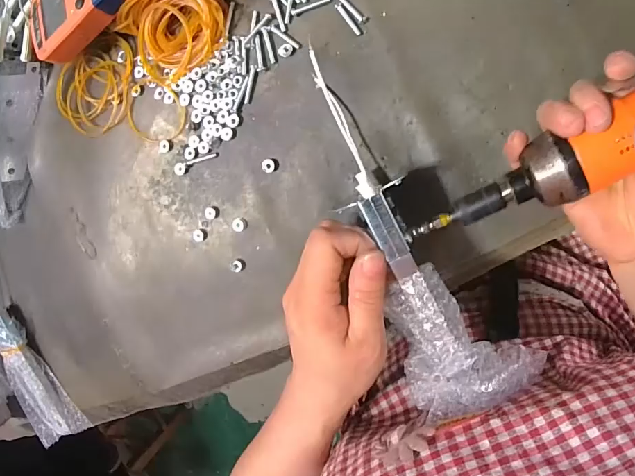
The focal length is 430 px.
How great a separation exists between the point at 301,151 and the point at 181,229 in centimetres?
11.2

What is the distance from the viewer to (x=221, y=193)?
0.30 m

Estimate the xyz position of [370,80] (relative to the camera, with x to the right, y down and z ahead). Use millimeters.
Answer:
(32, -102, 261)

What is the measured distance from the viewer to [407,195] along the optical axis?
320 millimetres

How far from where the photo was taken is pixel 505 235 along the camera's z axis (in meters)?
0.26

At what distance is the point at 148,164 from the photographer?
0.31 metres

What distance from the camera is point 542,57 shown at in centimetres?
23.2

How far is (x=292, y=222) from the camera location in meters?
0.29

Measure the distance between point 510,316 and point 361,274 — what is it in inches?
6.15

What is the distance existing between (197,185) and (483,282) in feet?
0.79

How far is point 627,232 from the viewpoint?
7.55 inches

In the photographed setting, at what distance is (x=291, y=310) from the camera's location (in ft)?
0.79

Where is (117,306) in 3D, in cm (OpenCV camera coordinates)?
(-17.9, 6.3, 34.3)

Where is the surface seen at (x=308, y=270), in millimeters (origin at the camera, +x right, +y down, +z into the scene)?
(-5, 17, 228)

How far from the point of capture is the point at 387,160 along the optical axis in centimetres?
27.1
